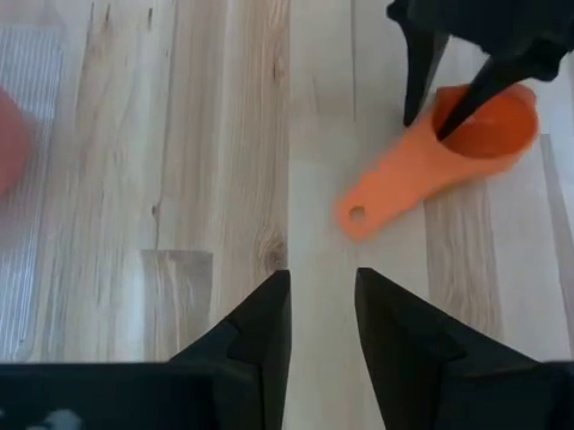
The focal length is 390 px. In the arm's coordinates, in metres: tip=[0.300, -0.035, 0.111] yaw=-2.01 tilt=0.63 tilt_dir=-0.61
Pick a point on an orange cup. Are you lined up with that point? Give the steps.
Orange cup: pixel (425, 165)
Going straight down, the gripper lands at: (279, 307)
Gap right in the image ≈ 0.082 m
Gap up in the image ≈ 0.079 m
Image right, in the arm's axes = (cos(yaw), sin(yaw)) = (cos(-2.01), sin(-2.01)) = (-0.425, -0.905)
Image up, in the arm's axes = (-sin(yaw), cos(yaw)) = (0.905, -0.425)
Move = gap right × image right + gap up × image up = 0.082 × (-0.425, -0.905) + 0.079 × (0.905, -0.425) = (0.037, -0.108) m
Target = tip + move = (0.300, -0.035) + (0.037, -0.108) = (0.337, -0.143) m
Length of the move = √(0.037² + (-0.108)²) = 0.114 m
Lined up (within 0.02 m)? 0.114 ≥ 0.02, so no
